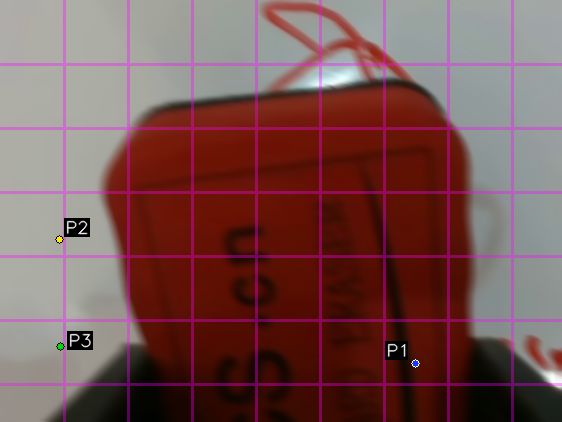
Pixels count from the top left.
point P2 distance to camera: 9 inches
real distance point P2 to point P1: 7 inches
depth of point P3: 10 inches
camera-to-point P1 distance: 4 inches
